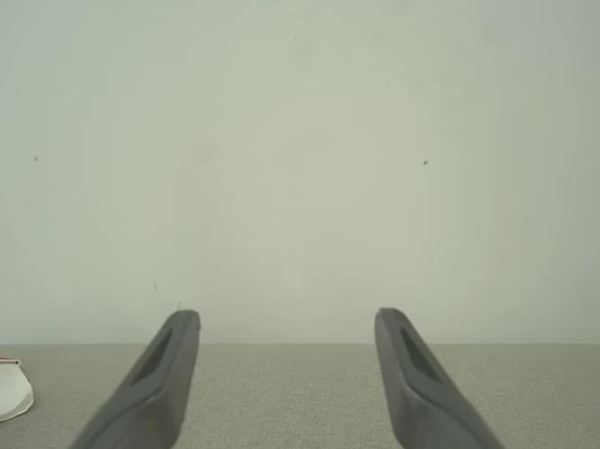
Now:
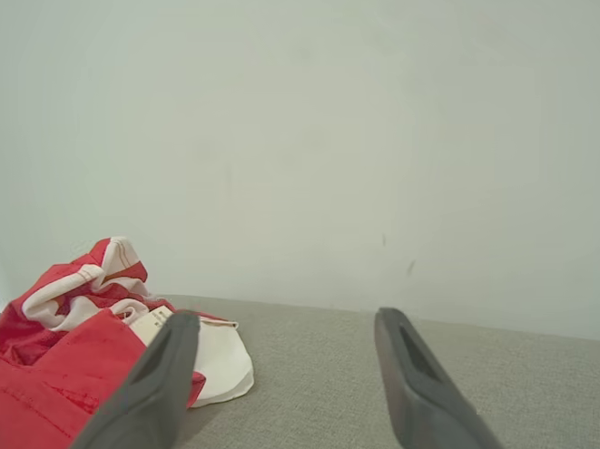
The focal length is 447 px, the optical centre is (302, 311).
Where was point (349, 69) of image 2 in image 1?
[113, 149]
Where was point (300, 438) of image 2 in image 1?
[70, 432]
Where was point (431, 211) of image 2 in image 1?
[187, 261]
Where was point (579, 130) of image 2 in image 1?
[278, 208]
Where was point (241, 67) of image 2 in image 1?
[15, 135]
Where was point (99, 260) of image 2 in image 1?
out of view
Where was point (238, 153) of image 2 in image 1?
[14, 207]
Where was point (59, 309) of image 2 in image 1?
out of view
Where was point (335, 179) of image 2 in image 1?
[107, 233]
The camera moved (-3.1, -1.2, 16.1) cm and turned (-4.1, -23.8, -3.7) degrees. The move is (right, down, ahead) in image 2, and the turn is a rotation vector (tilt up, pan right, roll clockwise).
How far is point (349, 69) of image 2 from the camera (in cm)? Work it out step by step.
In image 1: (113, 149)
Lens distortion: small
With the camera's turn undone = (113, 149) rotated by (4.1, 23.8, 3.7) degrees = (318, 120)
Disparity in y = 120 - 69 = 51 px
Pixels from centre = 120 - 311 = -191 px
Depth = (focal length · move down - pixels from centre · move ahead) / disparity = (447 · (-1.2) - (-191) · 16.1) / 51 = (-536.4 - (-3075.1)) / 51 = 2538.7 / 51 = 49.8 cm
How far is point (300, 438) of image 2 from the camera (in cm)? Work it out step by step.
In image 1: (70, 432)
Lens distortion: small
With the camera's turn undone = (70, 432) rotated by (4.1, 23.8, 3.7) degrees = (270, 379)
Disparity in y = 379 - 438 = -59 px
Pixels from centre = 379 - 311 = 68 px
Depth = (focal length · move down - pixels from centre · move ahead) / disparity = (447 · (-1.2) - 68 · 16.1) / (-59) = (-536.4 - 1094.8) / (-59) = -1631.2 / (-59) = 27.6 cm
